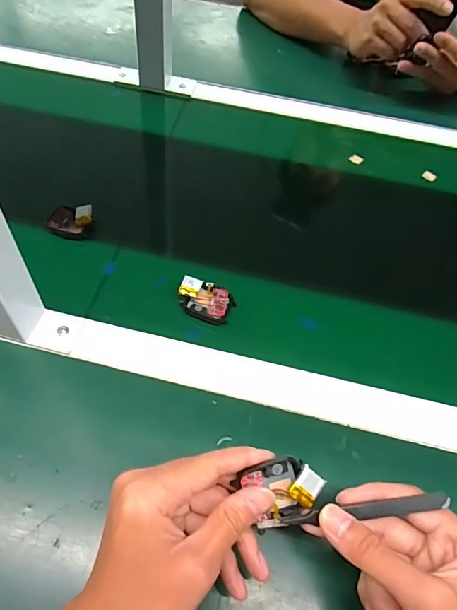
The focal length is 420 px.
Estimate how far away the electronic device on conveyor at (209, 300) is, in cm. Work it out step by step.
Edge pixels: (177, 288), (230, 311)
Real span across the view ~ 5.5 cm
Span in pixels = sqrt((230 - 177)**2 + (311 - 288)**2) = 58 px
Distance from the camera = focal length * real span / span in pixels = 420 * 5.5 / 58 = 39.8 cm
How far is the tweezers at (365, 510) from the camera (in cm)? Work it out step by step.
Edge pixels: (281, 523), (450, 500)
Real span across the view ~ 10.6 cm
Span in pixels = sqrt((450 - 281)**2 + (523 - 500)**2) = 171 px
Distance from the camera = focal length * real span / span in pixels = 420 * 10.6 / 171 = 26.0 cm
